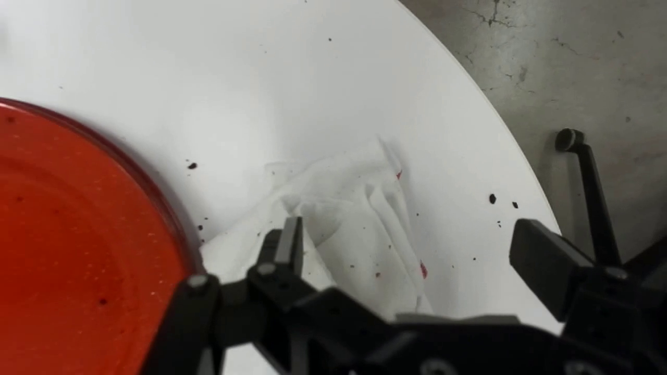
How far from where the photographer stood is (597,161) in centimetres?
106.2

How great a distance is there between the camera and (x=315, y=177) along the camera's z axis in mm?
252

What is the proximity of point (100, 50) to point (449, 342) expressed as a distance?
0.267m

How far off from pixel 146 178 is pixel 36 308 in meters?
0.112

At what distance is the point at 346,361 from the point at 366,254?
147 mm

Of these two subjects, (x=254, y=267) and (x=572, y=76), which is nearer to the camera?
(x=254, y=267)

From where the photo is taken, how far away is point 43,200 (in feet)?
0.790

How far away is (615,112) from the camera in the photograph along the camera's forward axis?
104.9 centimetres

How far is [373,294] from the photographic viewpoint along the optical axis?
22.2cm

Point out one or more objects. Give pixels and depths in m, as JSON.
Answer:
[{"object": "towel", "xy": [354, 245], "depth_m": 0.232}, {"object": "plate", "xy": [78, 235], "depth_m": 0.246}]

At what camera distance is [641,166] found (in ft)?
3.519

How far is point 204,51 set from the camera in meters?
0.252

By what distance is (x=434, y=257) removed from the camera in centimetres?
28.1

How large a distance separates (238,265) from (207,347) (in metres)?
0.168

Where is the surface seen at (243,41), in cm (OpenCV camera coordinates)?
(-5.9, -9.7, 25.3)

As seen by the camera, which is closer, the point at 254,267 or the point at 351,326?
the point at 351,326

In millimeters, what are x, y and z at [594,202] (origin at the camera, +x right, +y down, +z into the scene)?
(631, 34, 923)

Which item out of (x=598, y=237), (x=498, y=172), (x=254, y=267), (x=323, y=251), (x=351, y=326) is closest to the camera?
(x=351, y=326)
